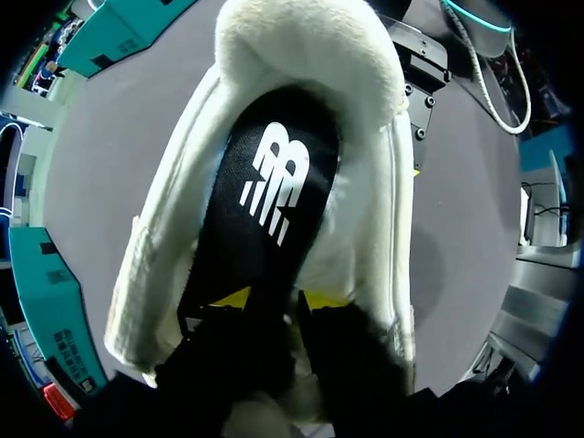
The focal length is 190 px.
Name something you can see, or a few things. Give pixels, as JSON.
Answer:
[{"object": "black insole", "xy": [275, 182]}]

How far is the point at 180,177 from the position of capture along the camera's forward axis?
0.06m

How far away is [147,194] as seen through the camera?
14.7 centimetres

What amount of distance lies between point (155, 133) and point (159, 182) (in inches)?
5.81

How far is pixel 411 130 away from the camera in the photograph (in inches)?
2.83

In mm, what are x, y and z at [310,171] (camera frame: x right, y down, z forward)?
(13, -23, 94)

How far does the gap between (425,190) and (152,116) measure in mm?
271

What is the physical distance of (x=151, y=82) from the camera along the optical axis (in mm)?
151

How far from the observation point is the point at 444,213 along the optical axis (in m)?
0.12

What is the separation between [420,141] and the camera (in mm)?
72

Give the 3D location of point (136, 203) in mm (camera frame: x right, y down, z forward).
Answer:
(-147, -15, 148)

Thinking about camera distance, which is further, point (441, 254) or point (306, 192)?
point (441, 254)

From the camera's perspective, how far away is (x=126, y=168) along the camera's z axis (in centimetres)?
15.0

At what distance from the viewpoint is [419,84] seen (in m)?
0.06

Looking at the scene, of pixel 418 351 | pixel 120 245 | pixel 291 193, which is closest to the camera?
pixel 291 193

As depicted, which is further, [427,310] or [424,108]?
[427,310]

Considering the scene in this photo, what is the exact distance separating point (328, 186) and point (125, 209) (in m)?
0.20
